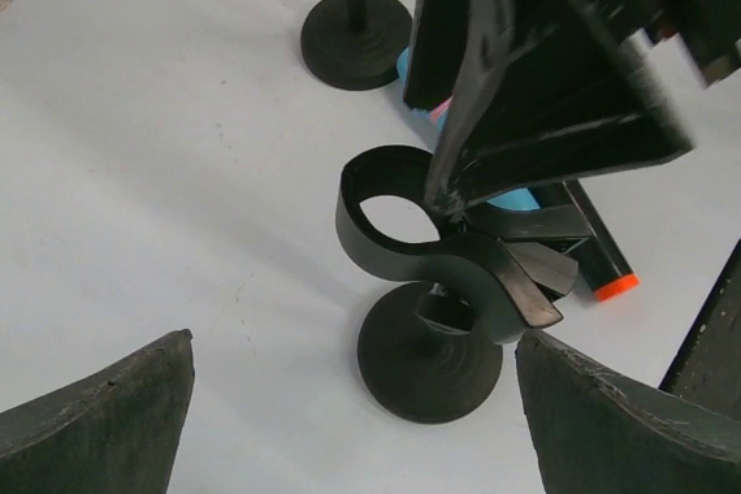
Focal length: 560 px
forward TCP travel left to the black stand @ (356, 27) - 41.9 cm
